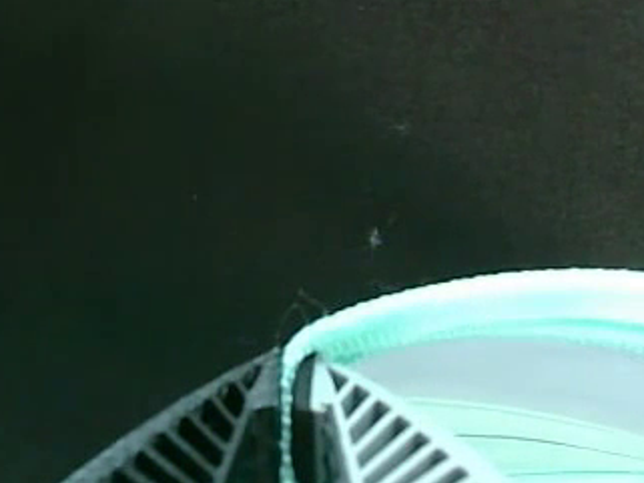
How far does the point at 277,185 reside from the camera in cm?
29.2

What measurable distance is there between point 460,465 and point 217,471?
3.1 centimetres

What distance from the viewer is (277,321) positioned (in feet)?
0.924

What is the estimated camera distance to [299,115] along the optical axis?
0.295 metres

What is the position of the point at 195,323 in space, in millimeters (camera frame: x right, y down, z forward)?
(-39, 26, 285)

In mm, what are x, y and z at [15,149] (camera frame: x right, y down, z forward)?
(-97, -29, 294)

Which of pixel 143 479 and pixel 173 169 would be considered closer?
pixel 143 479

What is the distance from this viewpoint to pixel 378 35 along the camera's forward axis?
0.296 meters

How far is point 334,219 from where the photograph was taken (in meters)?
0.290

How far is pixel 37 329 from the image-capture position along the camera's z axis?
0.938ft

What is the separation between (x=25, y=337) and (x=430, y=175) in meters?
0.136

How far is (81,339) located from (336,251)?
0.273 feet

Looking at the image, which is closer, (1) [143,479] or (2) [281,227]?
(1) [143,479]

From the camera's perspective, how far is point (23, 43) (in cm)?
29.7

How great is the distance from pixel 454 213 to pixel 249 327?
7.4cm

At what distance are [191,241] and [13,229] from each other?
55mm

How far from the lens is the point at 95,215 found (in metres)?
0.291

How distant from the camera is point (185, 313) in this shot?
286mm

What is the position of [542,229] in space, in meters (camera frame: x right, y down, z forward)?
(0.070, -0.004, 0.284)

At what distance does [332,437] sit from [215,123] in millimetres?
189

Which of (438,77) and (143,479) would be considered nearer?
(143,479)
